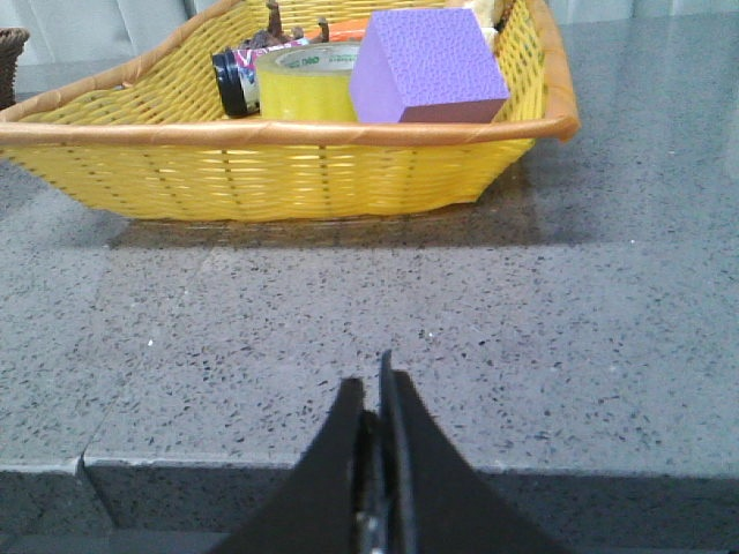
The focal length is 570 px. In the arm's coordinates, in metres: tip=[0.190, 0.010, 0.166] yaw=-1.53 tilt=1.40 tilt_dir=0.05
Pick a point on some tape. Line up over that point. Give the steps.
Tape: pixel (304, 81)
Where the gripper would land: below the image
Offset right in the image ≈ -0.039 m
Offset up in the image ≈ 0.275 m
Image right, in the arm's axes = (cos(yaw), sin(yaw)) = (cos(-1.53), sin(-1.53)) = (0.041, -0.999)
Image up, in the arm's axes = (-sin(yaw), cos(yaw)) = (0.999, 0.041)
Move = offset right × image right + offset up × image up = -0.039 × (0.041, -0.999) + 0.275 × (0.999, 0.041) = (0.273, 0.050) m
New position = tip + move = (0.190, 0.010) + (0.273, 0.050) = (0.463, 0.060) m
Length of the move = √(0.273² + 0.050²) = 0.278 m
Lined up already (within 0.02 m)? 0.278 ≥ 0.02, so no
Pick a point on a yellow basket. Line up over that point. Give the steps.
Yellow basket: pixel (134, 139)
Where the gripper would land: below the image
Offset right in the image ≈ -0.110 m
Offset up in the image ≈ 0.177 m
Image right, in the arm's axes = (cos(yaw), sin(yaw)) = (cos(-1.53), sin(-1.53)) = (0.041, -0.999)
Image up, in the arm's axes = (-sin(yaw), cos(yaw)) = (0.999, 0.041)
Move = offset right × image right + offset up × image up = -0.110 × (0.041, -0.999) + 0.177 × (0.999, 0.041) = (0.172, 0.117) m
New position = tip + move = (0.190, 0.010) + (0.172, 0.117) = (0.362, 0.127) m
Length of the move = √(0.172² + 0.117²) = 0.208 m
Lined up already (within 0.02 m)? 0.208 ≥ 0.02, so no
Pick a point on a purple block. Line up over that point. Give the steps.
Purple block: pixel (427, 68)
Where the gripper would land: below the image
Offset right in the image ≈ 0.032 m
Offset up in the image ≈ 0.217 m
Image right, in the arm's axes = (cos(yaw), sin(yaw)) = (cos(-1.53), sin(-1.53)) = (0.041, -0.999)
Image up, in the arm's axes = (-sin(yaw), cos(yaw)) = (0.999, 0.041)
Move = offset right × image right + offset up × image up = 0.032 × (0.041, -0.999) + 0.217 × (0.999, 0.041) = (0.218, -0.023) m
New position = tip + move = (0.190, 0.010) + (0.218, -0.023) = (0.408, -0.013) m
Length of the move = √(0.218² + (-0.023)²) = 0.219 m
Lined up already (within 0.02 m)? 0.219 ≥ 0.02, so no
